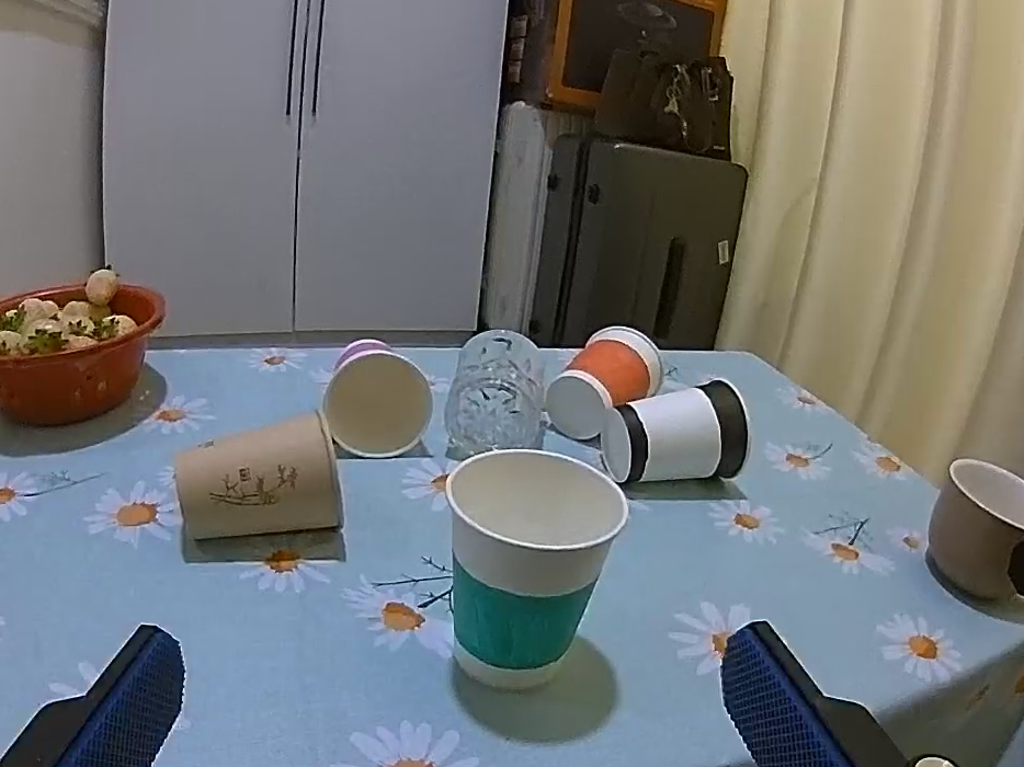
To guard the beige mug against a sideways collision with the brown printed cup at <258, 489>, on which side of the beige mug should a bumper go, right or left?
Left.
A robot computes the horizontal offset from the pink-bottomed cup at <376, 400> to the beige mug in image pixels, with x increasing rightward. Is that offset positive or negative?
Positive.
If someone pokes the left side of the orange cup at <602, 382> from the camera's perspective, does it slide closer or farther with respect to the pink-bottomed cup at <376, 400>?
Farther.
